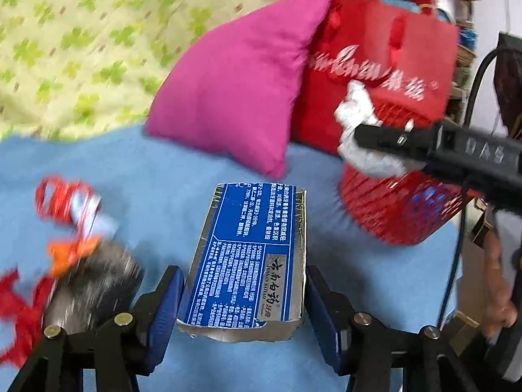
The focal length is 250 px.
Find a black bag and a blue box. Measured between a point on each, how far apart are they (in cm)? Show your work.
Black bag: pixel (94, 294), depth ≈ 17.1 cm
Blue box: pixel (249, 257), depth ≈ 11.6 cm
Gap across the image ≈ 13.2 cm
Depth gap = 17.1 − 11.6 = 5.5 cm
Straight-line distance = √(gap across the image² + depth gap²) = √(13.2² + 5.5²) = 14.3 cm
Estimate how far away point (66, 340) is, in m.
0.060
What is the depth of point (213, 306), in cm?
10.0
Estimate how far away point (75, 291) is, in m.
0.164
